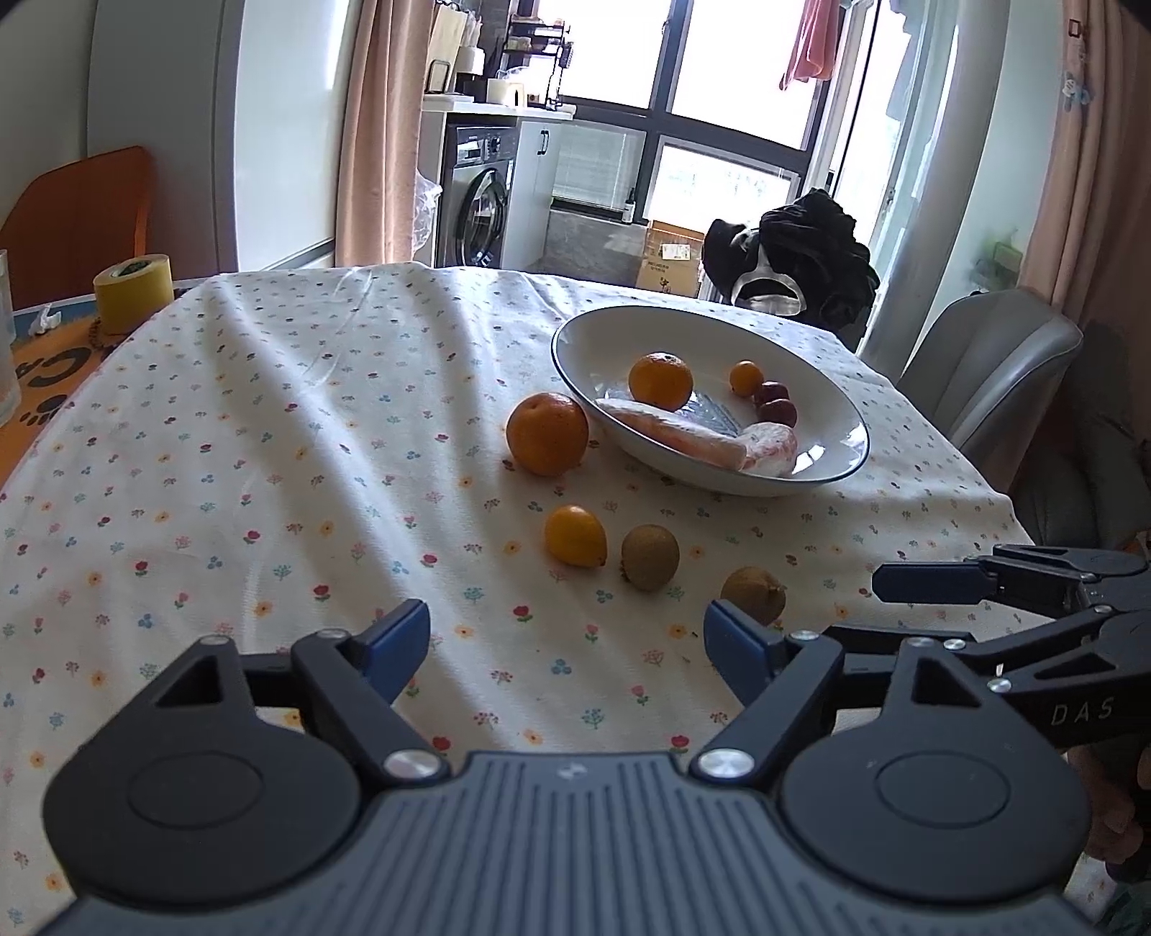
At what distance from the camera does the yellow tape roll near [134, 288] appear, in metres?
0.32 metres
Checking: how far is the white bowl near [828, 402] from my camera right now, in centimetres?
34 centimetres
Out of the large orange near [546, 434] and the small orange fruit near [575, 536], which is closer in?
the small orange fruit
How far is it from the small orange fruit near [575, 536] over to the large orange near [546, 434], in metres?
0.06 metres
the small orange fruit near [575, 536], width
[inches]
1 inch
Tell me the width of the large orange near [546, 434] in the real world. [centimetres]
4 centimetres
